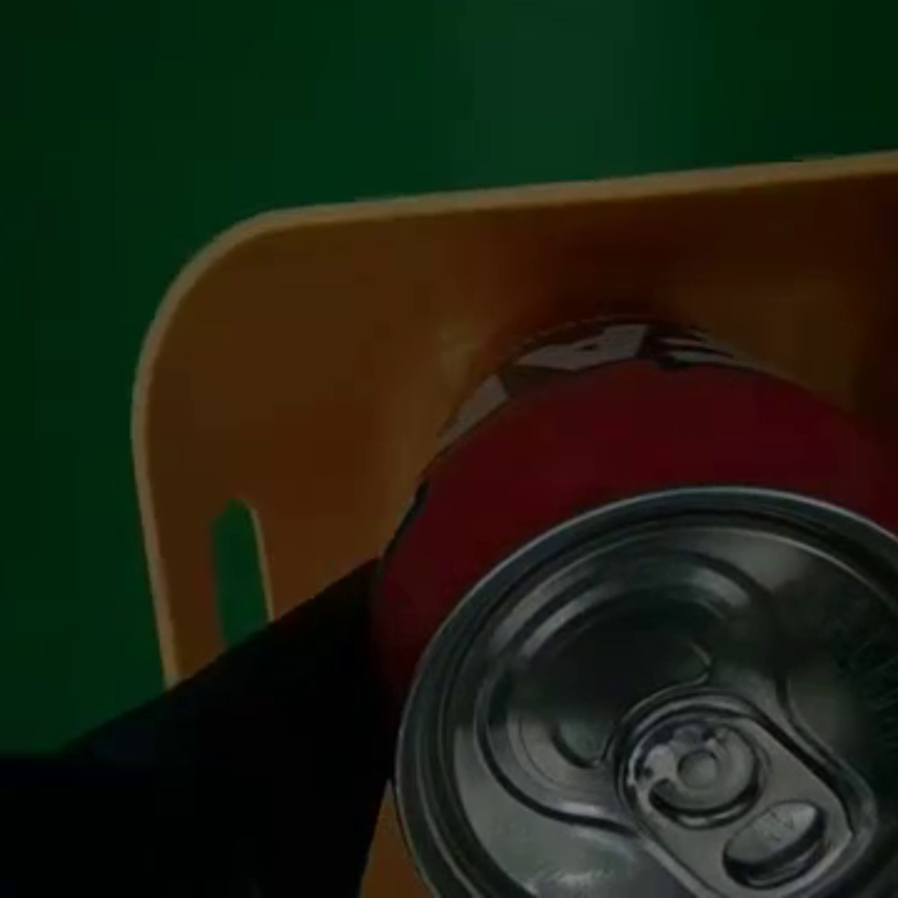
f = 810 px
- How far off are the gripper fingertips from the red Fanta can at (692, 727)?
- 3.6 cm
